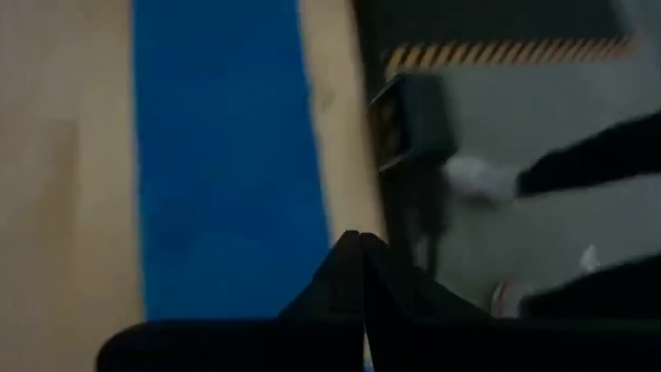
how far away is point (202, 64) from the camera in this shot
199 millimeters
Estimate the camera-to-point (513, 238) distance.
1113 millimeters
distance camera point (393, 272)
77 millimeters
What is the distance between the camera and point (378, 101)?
195 millimeters
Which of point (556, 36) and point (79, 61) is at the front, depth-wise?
point (79, 61)
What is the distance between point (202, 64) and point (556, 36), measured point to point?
1644 millimeters
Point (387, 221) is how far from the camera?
207 millimeters
